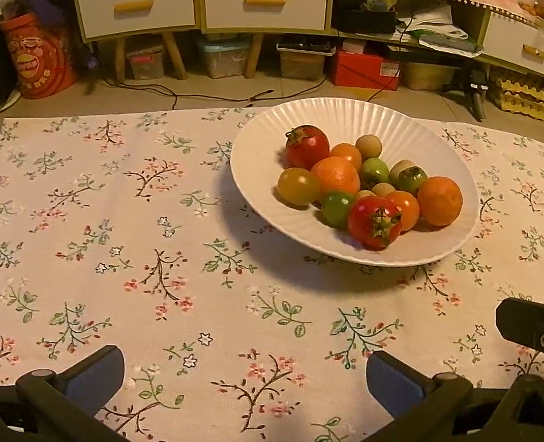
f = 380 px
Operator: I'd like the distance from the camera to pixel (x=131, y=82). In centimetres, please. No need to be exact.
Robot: 119
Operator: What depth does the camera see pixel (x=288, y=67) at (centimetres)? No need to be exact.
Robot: 118
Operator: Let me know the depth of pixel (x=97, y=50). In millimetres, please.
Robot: 1125
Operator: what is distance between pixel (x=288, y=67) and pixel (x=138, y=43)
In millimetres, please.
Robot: 501
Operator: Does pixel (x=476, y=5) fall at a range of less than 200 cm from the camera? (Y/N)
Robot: Y
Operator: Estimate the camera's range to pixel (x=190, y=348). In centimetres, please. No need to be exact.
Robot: 23
